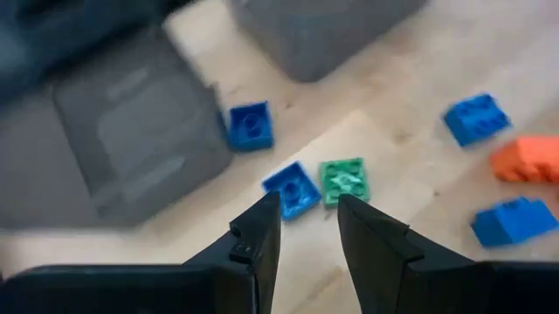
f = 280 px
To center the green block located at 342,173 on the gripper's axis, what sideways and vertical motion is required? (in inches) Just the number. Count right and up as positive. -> (1.4, -1.0)
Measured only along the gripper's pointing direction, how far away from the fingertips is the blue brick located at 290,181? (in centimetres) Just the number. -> 9.4
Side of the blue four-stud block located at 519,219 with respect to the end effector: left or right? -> right
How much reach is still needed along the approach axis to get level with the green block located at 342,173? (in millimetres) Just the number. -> 98
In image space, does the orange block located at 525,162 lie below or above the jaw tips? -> above
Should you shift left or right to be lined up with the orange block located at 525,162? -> right
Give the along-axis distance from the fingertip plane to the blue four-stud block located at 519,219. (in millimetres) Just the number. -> 59
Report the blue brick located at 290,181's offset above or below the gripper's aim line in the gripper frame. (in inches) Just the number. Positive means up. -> -1.2
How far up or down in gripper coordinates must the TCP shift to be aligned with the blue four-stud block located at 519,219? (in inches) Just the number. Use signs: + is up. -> -1.6
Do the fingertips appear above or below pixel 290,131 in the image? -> below
